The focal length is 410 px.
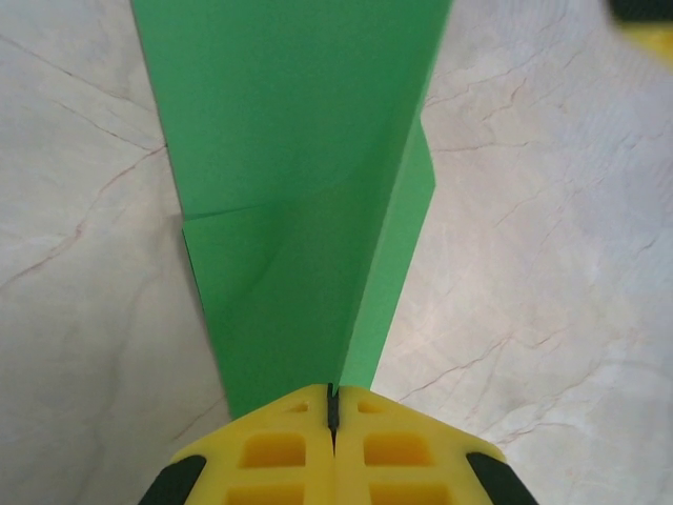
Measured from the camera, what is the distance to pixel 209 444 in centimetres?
6.5

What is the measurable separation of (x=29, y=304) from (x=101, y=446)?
33 millimetres

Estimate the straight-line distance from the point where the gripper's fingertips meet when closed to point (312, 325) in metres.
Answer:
0.03

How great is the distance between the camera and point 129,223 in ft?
0.32

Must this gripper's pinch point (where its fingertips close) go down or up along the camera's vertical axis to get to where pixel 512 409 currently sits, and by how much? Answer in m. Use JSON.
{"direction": "down", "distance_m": 0.026}

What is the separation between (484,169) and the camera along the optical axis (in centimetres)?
18.3

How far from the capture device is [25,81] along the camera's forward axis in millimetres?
92

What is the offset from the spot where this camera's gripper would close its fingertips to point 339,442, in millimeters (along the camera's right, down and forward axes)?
(1, -5, -27)

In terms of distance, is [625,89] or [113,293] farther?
[625,89]

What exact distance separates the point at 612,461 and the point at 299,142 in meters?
0.20

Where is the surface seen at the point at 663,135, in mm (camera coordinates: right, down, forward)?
(274, -98, 336)

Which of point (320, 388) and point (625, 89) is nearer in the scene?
point (320, 388)

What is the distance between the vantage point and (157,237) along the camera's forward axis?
10.1 cm

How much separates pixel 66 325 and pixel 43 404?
1.6 centimetres

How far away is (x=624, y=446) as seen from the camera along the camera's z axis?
201 millimetres

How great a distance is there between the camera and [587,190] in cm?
23.6

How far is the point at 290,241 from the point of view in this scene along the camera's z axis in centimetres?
12.0

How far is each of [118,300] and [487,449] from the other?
0.265 feet

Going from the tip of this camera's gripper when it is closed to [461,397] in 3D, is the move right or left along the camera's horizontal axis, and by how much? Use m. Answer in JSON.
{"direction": "right", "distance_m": 0.046}

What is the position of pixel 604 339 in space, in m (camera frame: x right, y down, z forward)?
(0.142, 0.044, 0.212)

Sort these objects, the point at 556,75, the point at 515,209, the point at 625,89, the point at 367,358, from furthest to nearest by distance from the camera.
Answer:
the point at 625,89 > the point at 556,75 > the point at 515,209 > the point at 367,358

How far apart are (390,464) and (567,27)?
310mm

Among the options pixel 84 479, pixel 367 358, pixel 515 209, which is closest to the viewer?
pixel 84 479

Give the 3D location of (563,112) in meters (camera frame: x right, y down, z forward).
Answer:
(0.137, -0.084, 0.241)

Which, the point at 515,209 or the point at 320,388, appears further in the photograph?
the point at 515,209

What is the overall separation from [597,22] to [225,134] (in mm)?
328

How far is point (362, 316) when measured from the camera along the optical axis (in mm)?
128
